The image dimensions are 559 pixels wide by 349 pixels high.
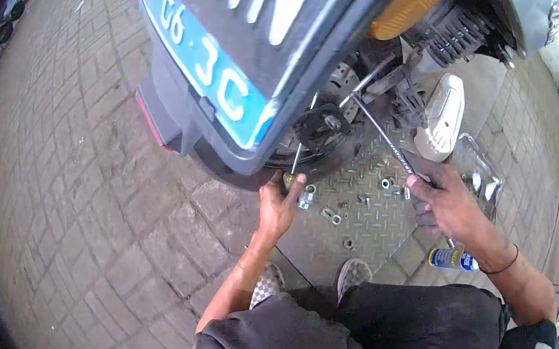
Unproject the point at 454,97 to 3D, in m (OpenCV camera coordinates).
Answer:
(0.675, -0.302, 0.623)

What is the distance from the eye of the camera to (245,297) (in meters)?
0.37

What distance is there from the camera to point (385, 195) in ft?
2.02

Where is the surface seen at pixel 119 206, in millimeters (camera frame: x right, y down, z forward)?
(-495, 101, 547)

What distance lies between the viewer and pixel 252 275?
1.217ft

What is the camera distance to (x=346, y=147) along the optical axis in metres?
0.50

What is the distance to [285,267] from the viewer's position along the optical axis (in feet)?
1.82

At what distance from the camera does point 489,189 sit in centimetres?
62.1

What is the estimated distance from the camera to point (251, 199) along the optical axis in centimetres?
58.5

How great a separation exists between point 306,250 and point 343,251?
0.11 meters

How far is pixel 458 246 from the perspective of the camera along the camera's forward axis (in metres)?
0.19

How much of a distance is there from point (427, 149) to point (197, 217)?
729mm

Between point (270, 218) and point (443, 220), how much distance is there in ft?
0.95

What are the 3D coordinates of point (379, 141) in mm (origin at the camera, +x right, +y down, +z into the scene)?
(311, -103, 639)

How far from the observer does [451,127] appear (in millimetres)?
582
